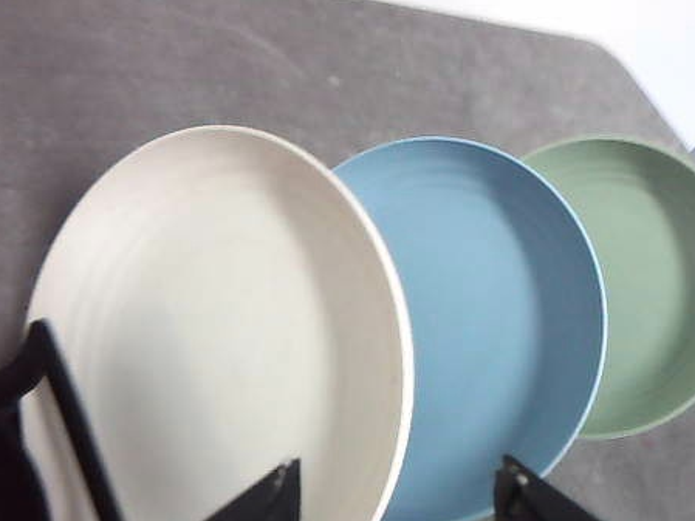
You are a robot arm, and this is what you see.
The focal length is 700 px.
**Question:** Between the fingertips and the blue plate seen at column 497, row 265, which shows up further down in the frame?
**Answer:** The fingertips

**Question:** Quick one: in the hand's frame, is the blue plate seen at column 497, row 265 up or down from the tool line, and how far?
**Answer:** 0.9 inches down

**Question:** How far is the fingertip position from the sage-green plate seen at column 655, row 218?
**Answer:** Around 15.6 inches

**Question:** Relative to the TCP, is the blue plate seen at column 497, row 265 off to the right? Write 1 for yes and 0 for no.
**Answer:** 1

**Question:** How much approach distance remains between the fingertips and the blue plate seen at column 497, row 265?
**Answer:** Around 9.8 inches

